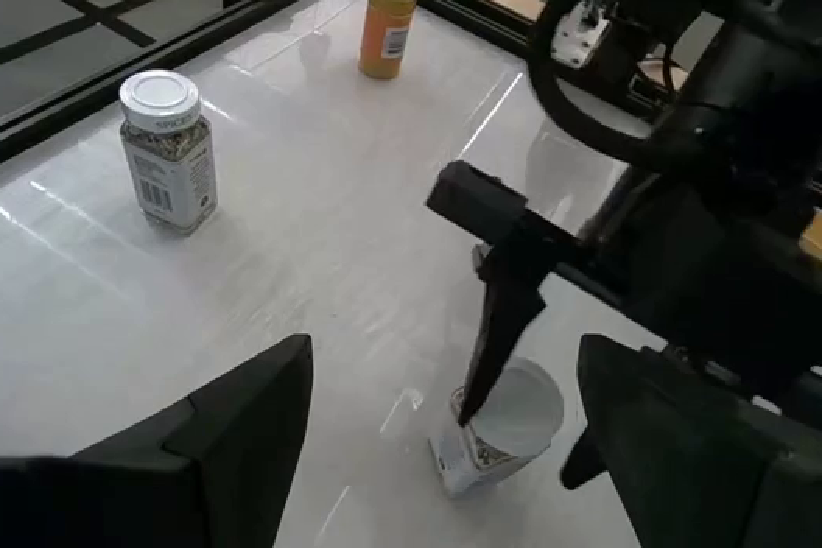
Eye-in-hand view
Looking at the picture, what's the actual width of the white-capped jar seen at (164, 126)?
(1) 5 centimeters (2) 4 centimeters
(1)
